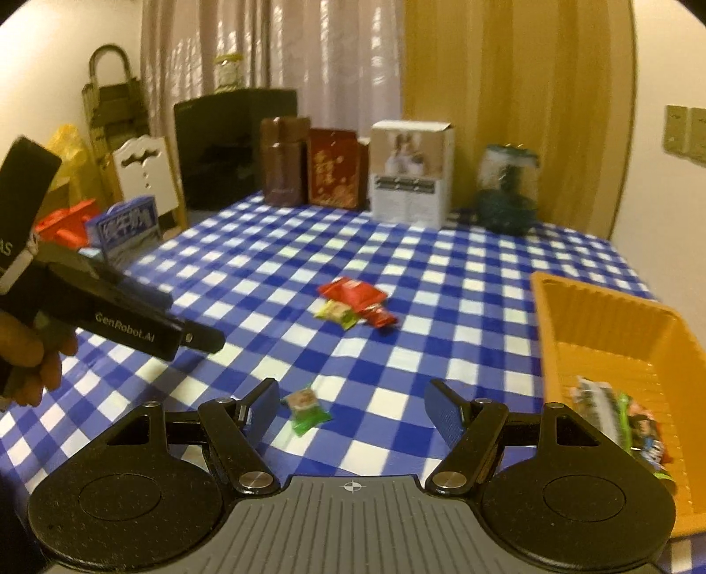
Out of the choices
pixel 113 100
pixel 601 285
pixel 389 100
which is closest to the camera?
pixel 601 285

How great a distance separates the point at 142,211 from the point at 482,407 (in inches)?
41.24

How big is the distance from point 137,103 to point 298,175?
6.705 feet

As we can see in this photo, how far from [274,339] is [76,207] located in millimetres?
1204

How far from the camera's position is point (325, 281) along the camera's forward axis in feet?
1.39

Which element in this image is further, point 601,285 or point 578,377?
point 601,285

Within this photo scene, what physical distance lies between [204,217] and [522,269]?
95.4 centimetres

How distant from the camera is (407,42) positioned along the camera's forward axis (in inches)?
20.07

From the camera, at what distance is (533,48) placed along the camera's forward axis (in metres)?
0.43

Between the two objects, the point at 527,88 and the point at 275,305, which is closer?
the point at 275,305

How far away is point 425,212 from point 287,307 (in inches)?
12.76

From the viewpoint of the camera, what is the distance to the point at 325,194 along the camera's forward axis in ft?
2.13

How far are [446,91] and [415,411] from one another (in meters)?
0.61

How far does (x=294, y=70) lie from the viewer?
1339mm

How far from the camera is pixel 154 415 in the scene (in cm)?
7.3

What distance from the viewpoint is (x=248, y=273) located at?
1.440ft

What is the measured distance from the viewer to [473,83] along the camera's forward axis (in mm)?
518

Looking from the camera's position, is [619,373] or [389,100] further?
[389,100]

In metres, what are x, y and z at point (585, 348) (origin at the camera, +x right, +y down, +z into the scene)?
(0.261, 0.048, 0.296)

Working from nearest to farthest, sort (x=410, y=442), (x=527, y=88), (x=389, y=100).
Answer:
(x=410, y=442)
(x=527, y=88)
(x=389, y=100)

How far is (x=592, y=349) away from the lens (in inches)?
11.54

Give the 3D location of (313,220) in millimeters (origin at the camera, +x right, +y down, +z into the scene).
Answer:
(-70, -162, 612)

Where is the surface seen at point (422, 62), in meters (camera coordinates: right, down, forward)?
(0.147, -0.491, 0.526)
